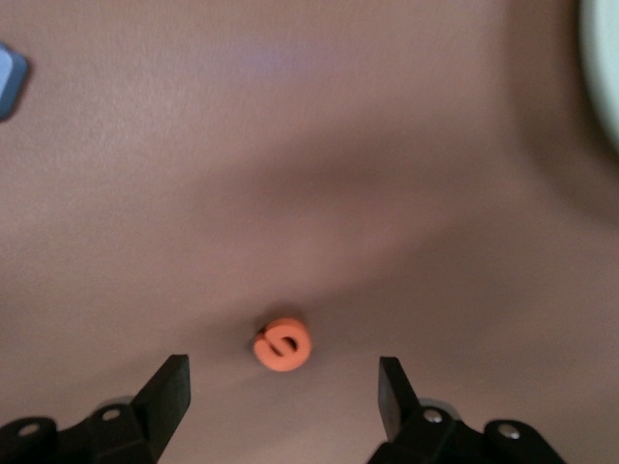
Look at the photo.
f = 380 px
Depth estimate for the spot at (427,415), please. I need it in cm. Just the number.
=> 11
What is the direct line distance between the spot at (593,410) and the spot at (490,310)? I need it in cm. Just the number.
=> 10
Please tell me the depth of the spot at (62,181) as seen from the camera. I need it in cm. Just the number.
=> 17
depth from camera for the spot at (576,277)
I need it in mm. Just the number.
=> 196
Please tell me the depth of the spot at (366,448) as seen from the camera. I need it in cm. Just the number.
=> 21
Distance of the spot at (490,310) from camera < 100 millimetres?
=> nope
